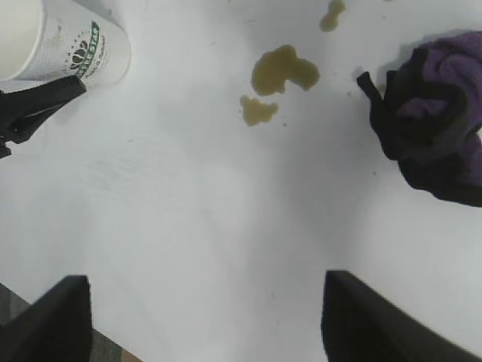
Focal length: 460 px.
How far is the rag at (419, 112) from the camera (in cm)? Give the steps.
True span ≈ 7.6 cm
Opposite edges: (419, 46), (419, 189)
Span in pixels = 189 - 46 = 143 px
Distance = focal length * true span / span in pixels = 460 * 7.6 / 143 = 24.4 cm
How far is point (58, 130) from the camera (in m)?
0.502
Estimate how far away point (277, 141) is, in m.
0.345
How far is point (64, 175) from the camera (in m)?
0.500
